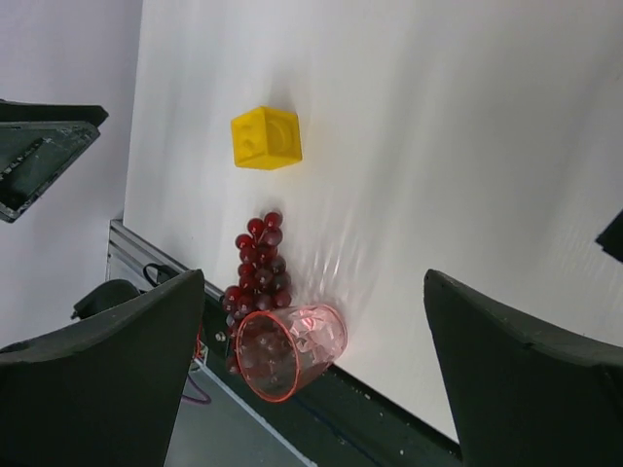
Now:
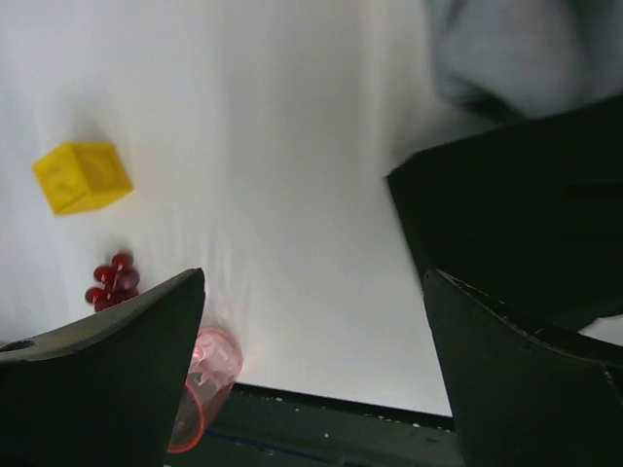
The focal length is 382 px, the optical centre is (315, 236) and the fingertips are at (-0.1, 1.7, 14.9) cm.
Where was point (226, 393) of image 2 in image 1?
[321, 369]
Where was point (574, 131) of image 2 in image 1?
out of view
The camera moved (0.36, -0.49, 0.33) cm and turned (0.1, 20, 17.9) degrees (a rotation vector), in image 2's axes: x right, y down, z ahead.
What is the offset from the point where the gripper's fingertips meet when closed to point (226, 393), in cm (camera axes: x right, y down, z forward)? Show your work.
Match in image 1: (321, 369)
Lens distortion: small
With the camera's turn undone = (321, 369) rotated by (-0.1, -20, -17.9) degrees = (229, 387)
Parallax in y = 387 - 393 = -6 px, too small to triangulate
Estimated depth ≈ 35.0 cm
Right of the camera ≈ -8.3 cm
Down from the camera ≈ 14.5 cm
From the fingertips = (right, down, depth) - fingertips = (-8.3, 14.5, 35.0) - (-0.1, 1.7, 14.9) = (-8.2, 12.8, 20.1) cm
Between the fingers? no
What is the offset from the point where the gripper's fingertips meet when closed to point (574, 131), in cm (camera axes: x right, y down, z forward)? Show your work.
Match in image 1: out of view, so can't triangulate
Estimated depth ≈ 17.2 cm
Right of the camera ≈ 11.8 cm
Down from the camera ≈ -4.8 cm
From the fingertips = (right, down, depth) - fingertips = (11.8, -4.8, 17.2) - (-0.1, 1.7, 14.9) = (11.9, -6.5, 2.3) cm
Between the fingers? no
